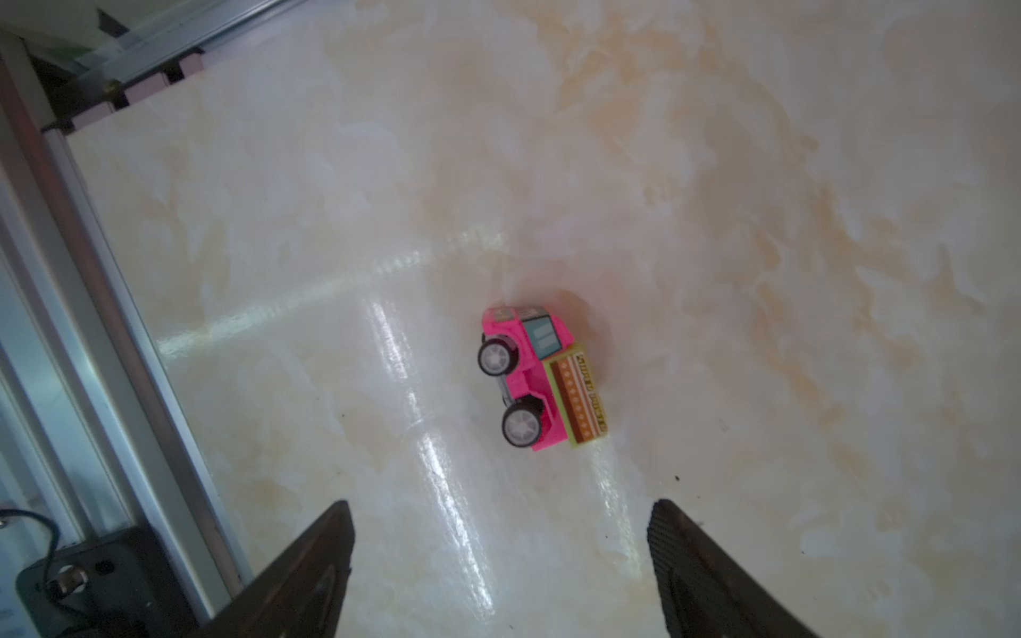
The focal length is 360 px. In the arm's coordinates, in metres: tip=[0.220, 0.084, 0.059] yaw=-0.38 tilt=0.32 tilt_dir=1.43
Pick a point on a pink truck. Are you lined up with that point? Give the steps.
Pink truck: at (528, 380)
Where the gripper would land: (509, 424)
Error right in the image: about 0.007 m
Error up in the image: about 0.025 m
Image right, in the arm's axes = (cos(yaw), sin(yaw)) = (cos(-0.38), sin(-0.38)) = (0.929, -0.371)
Image up, in the arm's axes = (-sin(yaw), cos(yaw)) = (0.371, 0.929)
Move = error right * image right + error up * image up = 0.007 * (0.929, -0.371) + 0.025 * (0.371, 0.929) = (0.016, 0.021) m
Target = tip + move = (0.220, 0.084) + (0.016, 0.021) = (0.236, 0.105) m
Distance to move = sqrt(0.016^2 + 0.021^2) = 0.026 m
Lined up (within 0.02 m)? 0.026 >= 0.02, so no
